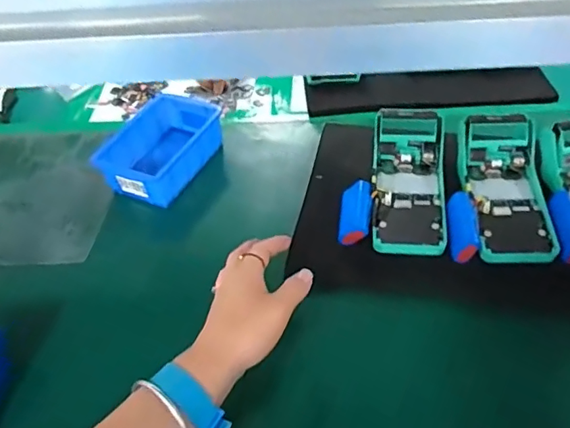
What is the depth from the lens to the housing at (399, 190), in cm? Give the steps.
Opposite edges: (391, 108), (391, 254)
True size parallel to the image plane ≈ 15.6 cm
Size in the image = 254 - 108 = 146 px
Focal length ≈ 520 px
Depth = focal length * true size / size in the image = 520 * 15.6 / 146 = 55.6 cm
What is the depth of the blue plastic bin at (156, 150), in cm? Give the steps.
Opposite edges: (118, 192), (208, 102)
True size parallel to the image plane ≈ 16.0 cm
Size in the image = sqrt((208 - 118)^2 + (192 - 102)^2) = 127 px
Depth = focal length * true size / size in the image = 520 * 16.0 / 127 = 65.5 cm
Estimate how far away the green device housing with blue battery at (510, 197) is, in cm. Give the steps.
Opposite edges: (503, 114), (503, 263)
True size parallel to the image plane ≈ 15.3 cm
Size in the image = 263 - 114 = 149 px
Depth = focal length * true size / size in the image = 520 * 15.3 / 149 = 53.4 cm
